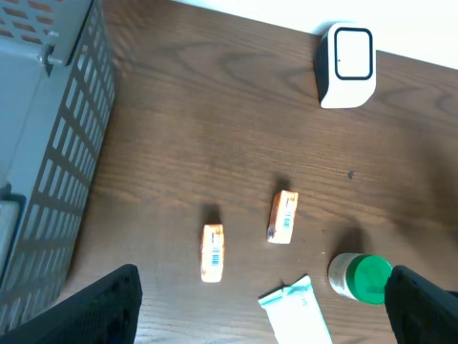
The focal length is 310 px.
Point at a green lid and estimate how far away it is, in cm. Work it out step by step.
Position in the image: (369, 268)
Edge pixels: (361, 301), (372, 255)
Size in the image = sqrt((372 - 361)^2 + (301 - 255)^2) = 47 px
Actual size: about 6.3 cm
Depth = focal length * actual size / size in the image = 310 * 6.3 / 47 = 41.6 cm
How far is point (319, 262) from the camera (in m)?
0.500
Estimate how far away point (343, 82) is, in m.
0.510
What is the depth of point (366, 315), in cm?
50.1
